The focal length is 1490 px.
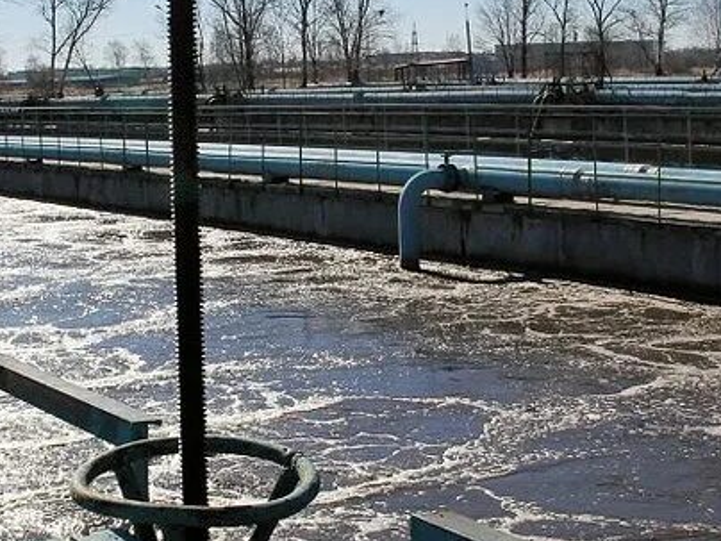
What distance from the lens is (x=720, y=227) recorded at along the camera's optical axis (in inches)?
617

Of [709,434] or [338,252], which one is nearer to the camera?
[709,434]

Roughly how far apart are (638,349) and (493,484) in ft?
14.6

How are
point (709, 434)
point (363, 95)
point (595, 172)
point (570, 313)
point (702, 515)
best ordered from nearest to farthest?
point (702, 515) < point (709, 434) < point (570, 313) < point (595, 172) < point (363, 95)

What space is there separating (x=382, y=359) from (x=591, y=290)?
14.0 ft

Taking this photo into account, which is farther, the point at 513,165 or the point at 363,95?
the point at 363,95

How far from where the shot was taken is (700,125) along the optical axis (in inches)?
1157

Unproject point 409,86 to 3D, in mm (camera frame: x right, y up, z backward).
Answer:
(1659, 6324, -52104)

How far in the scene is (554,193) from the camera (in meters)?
18.1

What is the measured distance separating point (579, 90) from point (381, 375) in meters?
24.2

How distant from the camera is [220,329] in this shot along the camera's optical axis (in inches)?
569

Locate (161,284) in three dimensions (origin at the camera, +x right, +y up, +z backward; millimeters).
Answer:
(-2389, -170, -17760)

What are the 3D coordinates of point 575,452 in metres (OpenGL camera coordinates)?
(1.38, -1.17, -9.66)

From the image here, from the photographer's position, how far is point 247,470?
9.24 m

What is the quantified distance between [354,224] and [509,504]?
12.5 m

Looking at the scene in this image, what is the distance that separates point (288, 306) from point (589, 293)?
3.23 m

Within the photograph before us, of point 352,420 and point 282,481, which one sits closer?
point 282,481

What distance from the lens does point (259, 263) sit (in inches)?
761

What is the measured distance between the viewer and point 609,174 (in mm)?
17749

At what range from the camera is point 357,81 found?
6588 cm

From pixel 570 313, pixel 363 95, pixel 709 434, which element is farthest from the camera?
pixel 363 95

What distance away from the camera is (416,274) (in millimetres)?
18010

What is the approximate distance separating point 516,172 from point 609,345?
5576 millimetres
